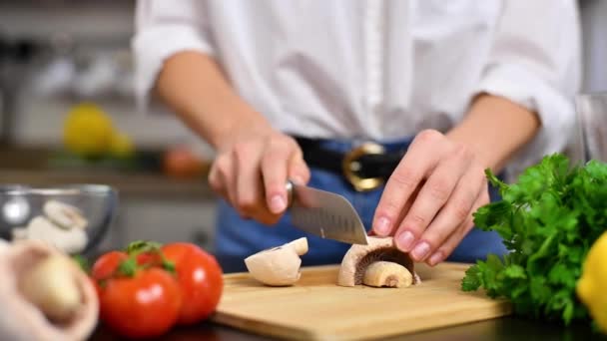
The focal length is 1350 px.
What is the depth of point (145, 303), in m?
0.969
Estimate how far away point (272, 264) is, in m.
1.187
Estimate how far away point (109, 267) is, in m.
1.006
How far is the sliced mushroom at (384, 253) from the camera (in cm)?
121.5
